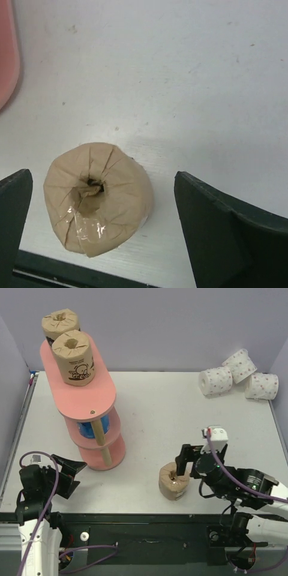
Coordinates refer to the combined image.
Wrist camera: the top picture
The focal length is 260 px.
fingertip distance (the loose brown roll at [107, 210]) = 100 mm
